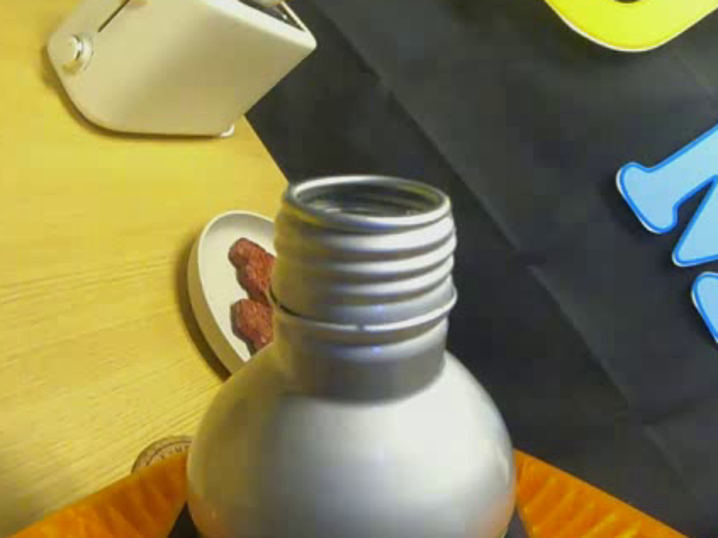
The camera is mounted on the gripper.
depth reading for the orange ribbed coaster located at <106, 530> ... 9.5 cm
nearest pick (the cream toaster located at <173, 43>, the silver metal bottle located at <352, 447>) ... the silver metal bottle
the spot at pixel <706, 323> depth from viewpoint ... 63.7 cm
distant one of the spot at pixel <459, 260>, the spot at pixel <396, 493> ... the spot at pixel <459, 260>
